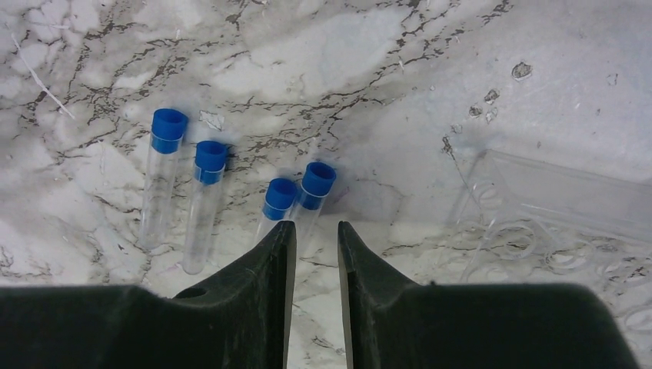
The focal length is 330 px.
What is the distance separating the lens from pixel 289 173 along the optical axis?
151mm

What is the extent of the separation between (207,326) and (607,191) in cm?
15.0

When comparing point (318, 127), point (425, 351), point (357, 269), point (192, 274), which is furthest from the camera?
point (192, 274)

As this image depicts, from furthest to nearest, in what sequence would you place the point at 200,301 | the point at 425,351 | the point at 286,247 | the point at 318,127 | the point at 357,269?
the point at 318,127 > the point at 286,247 > the point at 357,269 > the point at 200,301 > the point at 425,351

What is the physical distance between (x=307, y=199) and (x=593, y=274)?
132 mm

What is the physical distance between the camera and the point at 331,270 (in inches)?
6.96

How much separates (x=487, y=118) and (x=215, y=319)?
0.378 ft

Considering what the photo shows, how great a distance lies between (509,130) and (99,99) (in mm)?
174

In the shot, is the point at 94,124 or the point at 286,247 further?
the point at 94,124

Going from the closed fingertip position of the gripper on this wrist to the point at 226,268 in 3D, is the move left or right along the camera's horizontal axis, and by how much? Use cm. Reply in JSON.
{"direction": "left", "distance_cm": 2.3}

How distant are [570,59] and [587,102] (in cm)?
1.7

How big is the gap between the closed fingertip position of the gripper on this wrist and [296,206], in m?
0.02

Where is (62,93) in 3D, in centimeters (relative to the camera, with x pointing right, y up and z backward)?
(-12.2, 4.3, -15.1)

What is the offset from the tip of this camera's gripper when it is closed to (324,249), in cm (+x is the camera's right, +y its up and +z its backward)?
(0.3, -1.3, -2.1)

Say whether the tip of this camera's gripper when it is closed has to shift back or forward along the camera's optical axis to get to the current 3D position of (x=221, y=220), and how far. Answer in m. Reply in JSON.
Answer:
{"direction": "forward", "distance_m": 0.024}

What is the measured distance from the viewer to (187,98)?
14.1cm

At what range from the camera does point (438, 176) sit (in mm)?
138

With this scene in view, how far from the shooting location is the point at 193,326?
0.05 m

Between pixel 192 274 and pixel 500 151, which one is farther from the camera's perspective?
pixel 192 274

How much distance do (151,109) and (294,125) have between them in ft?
0.22

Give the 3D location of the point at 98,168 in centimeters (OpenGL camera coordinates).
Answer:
(-11.9, 0.9, -17.1)

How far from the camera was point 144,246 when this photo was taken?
0.640 feet

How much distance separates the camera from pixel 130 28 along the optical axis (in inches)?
5.12

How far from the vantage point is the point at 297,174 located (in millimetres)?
151

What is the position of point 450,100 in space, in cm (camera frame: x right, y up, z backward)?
(4.5, 3.2, -12.2)

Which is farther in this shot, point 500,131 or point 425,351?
point 500,131

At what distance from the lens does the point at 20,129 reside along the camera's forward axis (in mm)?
167
